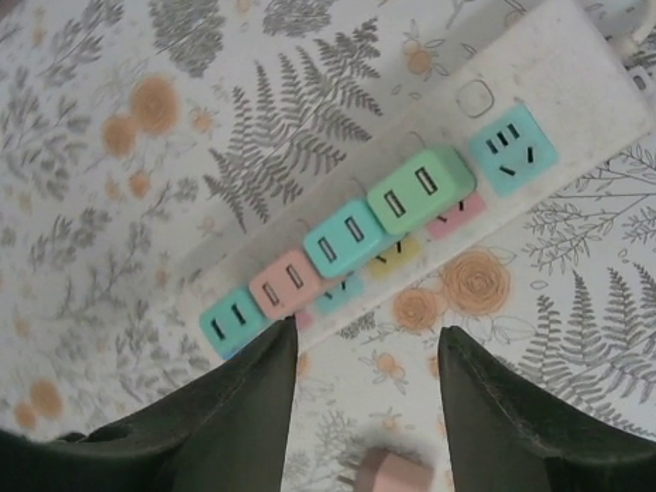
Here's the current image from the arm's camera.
Measured sideways from the fingers, the position of the loose pink plug seen at (394, 489) is 0.6 inches right.
Horizontally, the power strip seen at (541, 66) is offset from the gripper to the right.
From where the picture was taken, the loose pink plug seen at (394, 489) is about 13.5 inches away.
The distance from the fingertips to the bare teal outlet seen at (515, 150) is 6.3 inches.
In this image, the depth of the power strip seen at (541, 66) is roughly 10.2 inches.
